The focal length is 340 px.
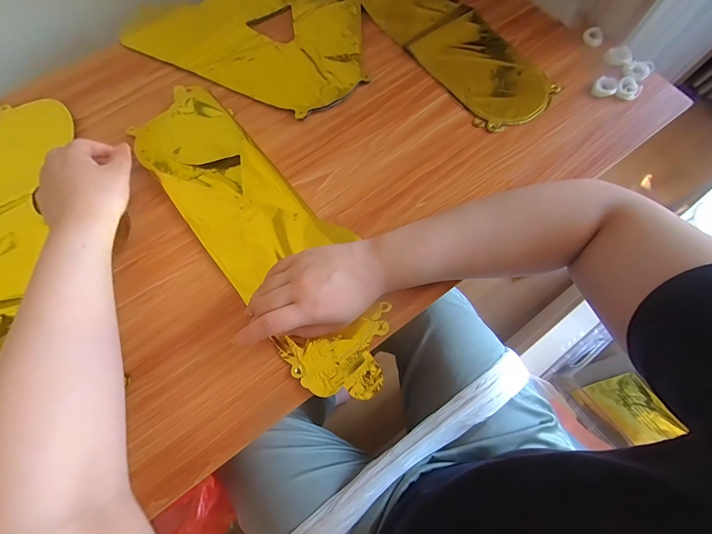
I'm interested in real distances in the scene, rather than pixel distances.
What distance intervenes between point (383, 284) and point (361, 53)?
34.3 centimetres

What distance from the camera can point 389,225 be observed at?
1.311 feet

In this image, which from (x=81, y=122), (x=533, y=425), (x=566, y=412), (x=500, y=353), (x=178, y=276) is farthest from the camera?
(x=566, y=412)

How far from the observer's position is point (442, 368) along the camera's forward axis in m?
0.55

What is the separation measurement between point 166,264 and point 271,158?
0.17 metres

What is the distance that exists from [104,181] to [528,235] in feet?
1.38

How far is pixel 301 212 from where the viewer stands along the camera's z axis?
1.281 ft

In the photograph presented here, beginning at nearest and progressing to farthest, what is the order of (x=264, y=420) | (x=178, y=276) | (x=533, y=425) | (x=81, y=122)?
(x=264, y=420) < (x=178, y=276) < (x=81, y=122) < (x=533, y=425)

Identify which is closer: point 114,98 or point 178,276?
point 178,276

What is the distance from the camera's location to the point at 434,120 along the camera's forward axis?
43.2 centimetres

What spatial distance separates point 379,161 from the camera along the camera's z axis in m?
0.42

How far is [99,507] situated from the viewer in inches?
8.49

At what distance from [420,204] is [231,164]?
240mm

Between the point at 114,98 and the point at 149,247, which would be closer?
the point at 149,247

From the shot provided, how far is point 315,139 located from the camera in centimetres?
43.0

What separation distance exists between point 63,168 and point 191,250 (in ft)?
0.45

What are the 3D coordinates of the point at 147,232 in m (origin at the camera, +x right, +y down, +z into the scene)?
(-0.243, -0.040, 0.390)

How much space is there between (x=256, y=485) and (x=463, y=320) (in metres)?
0.41

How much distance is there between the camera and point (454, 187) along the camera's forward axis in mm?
414

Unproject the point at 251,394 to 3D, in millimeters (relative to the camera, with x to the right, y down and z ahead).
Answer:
(-105, 128, 336)

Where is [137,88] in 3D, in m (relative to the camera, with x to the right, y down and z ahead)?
(-0.296, -0.242, 0.455)

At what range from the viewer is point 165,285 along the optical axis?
37.1 centimetres

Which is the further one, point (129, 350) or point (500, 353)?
point (500, 353)
